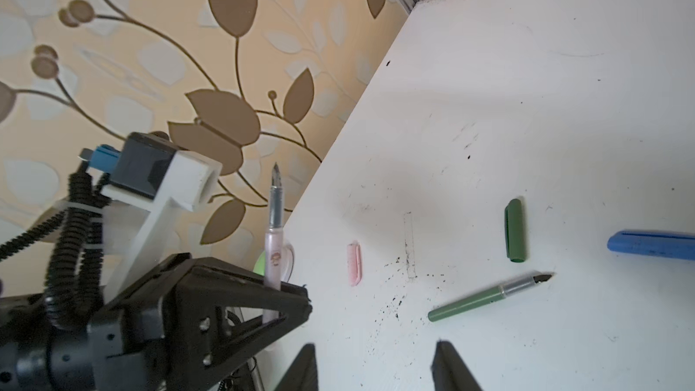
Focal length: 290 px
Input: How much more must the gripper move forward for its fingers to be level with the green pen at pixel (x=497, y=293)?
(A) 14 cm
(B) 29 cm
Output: A
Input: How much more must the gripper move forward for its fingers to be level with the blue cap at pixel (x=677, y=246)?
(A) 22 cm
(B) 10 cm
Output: B
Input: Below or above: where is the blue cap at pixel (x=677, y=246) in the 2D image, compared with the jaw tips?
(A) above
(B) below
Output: A
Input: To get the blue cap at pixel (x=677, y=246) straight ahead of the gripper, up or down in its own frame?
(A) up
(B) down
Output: B
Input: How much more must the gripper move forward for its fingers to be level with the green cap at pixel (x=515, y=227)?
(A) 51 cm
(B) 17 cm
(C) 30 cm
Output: B
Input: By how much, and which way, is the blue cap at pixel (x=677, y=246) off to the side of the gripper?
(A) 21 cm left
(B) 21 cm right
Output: B
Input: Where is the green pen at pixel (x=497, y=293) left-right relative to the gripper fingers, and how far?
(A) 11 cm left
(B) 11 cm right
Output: B
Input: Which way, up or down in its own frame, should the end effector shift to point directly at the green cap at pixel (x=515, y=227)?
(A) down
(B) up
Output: A
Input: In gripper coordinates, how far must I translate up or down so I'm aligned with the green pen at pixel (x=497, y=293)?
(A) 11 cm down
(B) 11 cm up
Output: A
